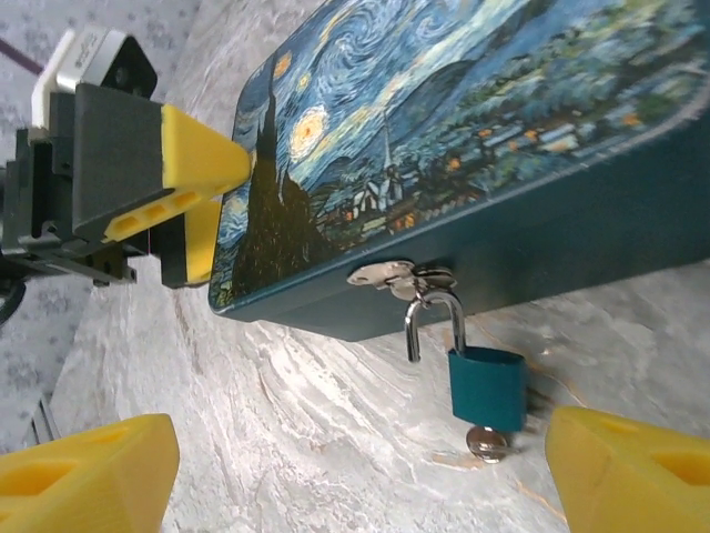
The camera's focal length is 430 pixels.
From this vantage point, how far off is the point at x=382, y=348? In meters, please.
I'd say 0.204 meters.
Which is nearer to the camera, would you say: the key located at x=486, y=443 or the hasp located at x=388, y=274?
The hasp, it seems.
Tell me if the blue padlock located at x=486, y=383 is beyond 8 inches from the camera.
no
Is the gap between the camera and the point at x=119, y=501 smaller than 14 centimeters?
yes
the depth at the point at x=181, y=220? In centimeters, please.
I'd estimate 27.4 centimeters.
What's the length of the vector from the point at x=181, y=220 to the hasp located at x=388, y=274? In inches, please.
About 7.7 inches, straight-line.
